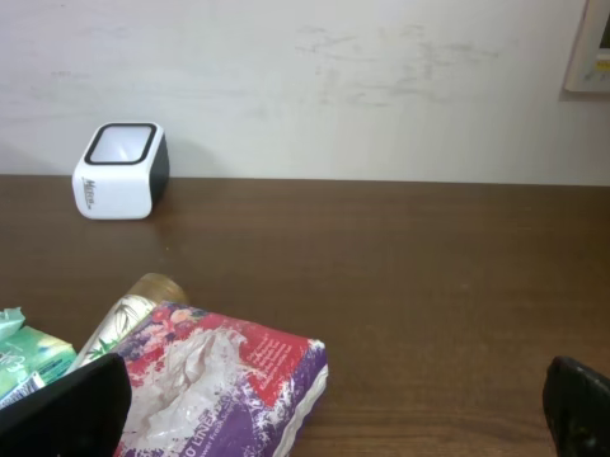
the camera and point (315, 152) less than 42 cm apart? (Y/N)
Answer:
N
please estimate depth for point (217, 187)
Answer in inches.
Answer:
~24.1 in
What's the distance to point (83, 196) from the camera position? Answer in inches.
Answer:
~19.9 in
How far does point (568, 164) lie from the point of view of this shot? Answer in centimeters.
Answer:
~60.3 cm
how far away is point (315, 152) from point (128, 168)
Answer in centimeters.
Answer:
~25.5 cm
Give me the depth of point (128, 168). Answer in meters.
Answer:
~0.503 m
